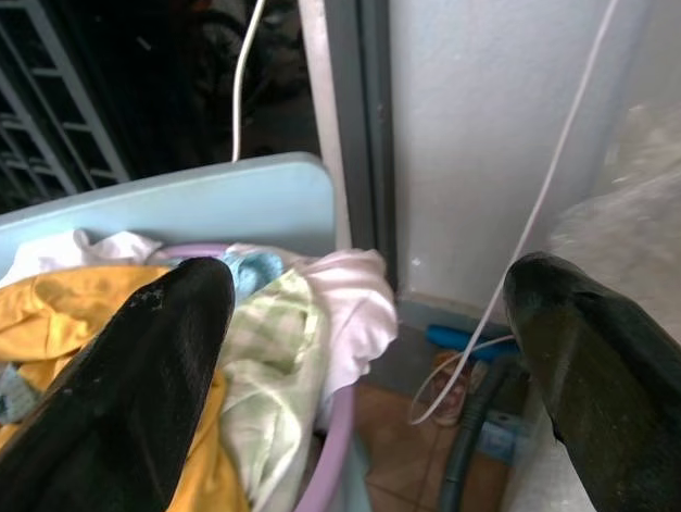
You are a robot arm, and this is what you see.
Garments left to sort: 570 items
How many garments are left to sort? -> 570 items
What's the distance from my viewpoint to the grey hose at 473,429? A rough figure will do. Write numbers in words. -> Eighty-four centimetres
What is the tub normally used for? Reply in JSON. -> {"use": "holding laundry"}
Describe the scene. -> A tub heaped with crumpled fabric in several colours stands on a pale blue chair or similar piece of plastic furniture. To its right, a white cord hangs in front of a pale wall, with a dark hose and some other items on a tiled floor. Two dark gripper fingers reach in from the left and right edges.
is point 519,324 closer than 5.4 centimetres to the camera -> No
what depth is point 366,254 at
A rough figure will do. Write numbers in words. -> Thirty centimetres
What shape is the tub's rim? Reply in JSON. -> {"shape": "round"}
